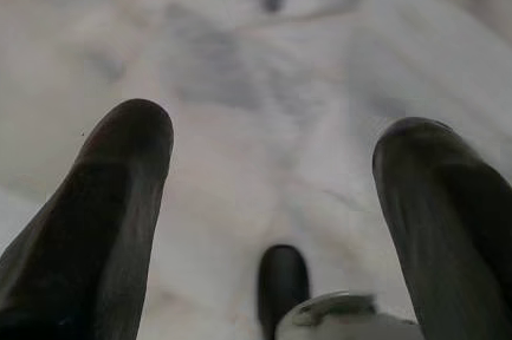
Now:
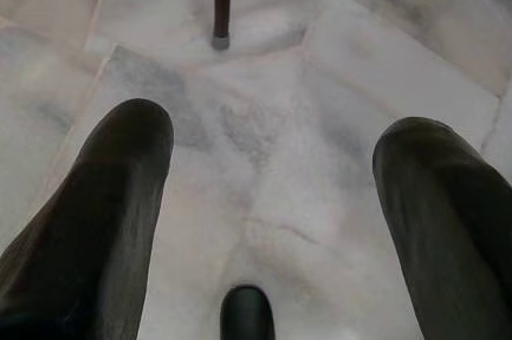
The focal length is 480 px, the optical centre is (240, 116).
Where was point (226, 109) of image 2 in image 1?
[275, 70]
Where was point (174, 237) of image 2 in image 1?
[217, 192]
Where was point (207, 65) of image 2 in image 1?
[259, 27]
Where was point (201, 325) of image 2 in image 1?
[239, 280]
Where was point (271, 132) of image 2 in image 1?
[318, 96]
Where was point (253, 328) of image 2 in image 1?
[292, 285]
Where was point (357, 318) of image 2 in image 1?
[395, 285]
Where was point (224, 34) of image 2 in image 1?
out of view
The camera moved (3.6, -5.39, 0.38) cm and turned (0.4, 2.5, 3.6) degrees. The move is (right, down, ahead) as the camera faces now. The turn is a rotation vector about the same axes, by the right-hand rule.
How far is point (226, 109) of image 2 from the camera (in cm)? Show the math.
In image 1: (275, 70)
Lens distortion: small
Without the rotation = (275, 70) rotated by (-0.4, -2.5, -3.6) degrees = (251, 72)
Shift in y = 72 − 109 = -37 px
Pixels from centre = 72 − 116 = -44 px
Depth = (focal length × move down − pixels from centre × move ahead) / shift = (480 × (-5.39) − (-44) × 0.38) / (-37) = (-2587.2 − (-16.72)) / (-37) = -2570.48 / (-37) = 69.5 cm
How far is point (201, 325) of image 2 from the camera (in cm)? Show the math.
In image 1: (239, 280)
Lens distortion: small
Without the rotation = (239, 280) rotated by (-0.4, -2.5, -3.6) degrees = (228, 284)
Shift in y = 284 − 325 = -41 px
Pixels from centre = 284 − 116 = 168 px
Depth = (focal length × move down − pixels from centre × move ahead) / shift = (480 × (-5.39) − 168 × 0.38) / (-41) = (-2587.2 − 63.84) / (-41) = -2651.04 / (-41) = 64.7 cm
